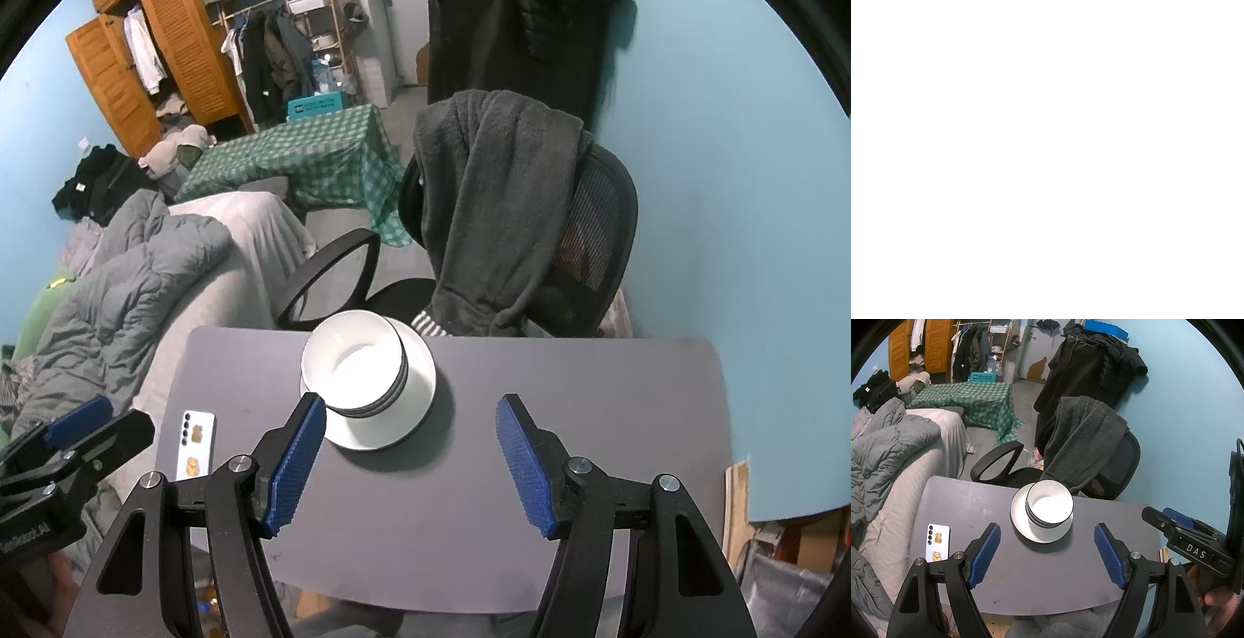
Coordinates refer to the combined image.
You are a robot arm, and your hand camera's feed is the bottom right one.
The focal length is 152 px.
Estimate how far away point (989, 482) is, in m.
0.60
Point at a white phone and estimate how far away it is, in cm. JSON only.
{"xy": [938, 543], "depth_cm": 28.0}
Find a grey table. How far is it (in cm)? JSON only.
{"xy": [1023, 577], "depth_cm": 31.3}
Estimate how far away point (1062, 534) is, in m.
0.35
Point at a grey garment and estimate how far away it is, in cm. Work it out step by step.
Position in the image: (1082, 446)
Edges: (1052, 432), (1110, 458)
Size in pixels = √((1110 - 1052)² + (458 - 432)²) = 64 px
True size ≈ 23.5 cm
Distance from the camera = focal length · true size / size in pixels = 152 · 23.5 / 64 = 55.8 cm
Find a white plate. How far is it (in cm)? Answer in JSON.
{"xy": [1023, 527], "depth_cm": 33.4}
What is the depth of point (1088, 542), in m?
0.41
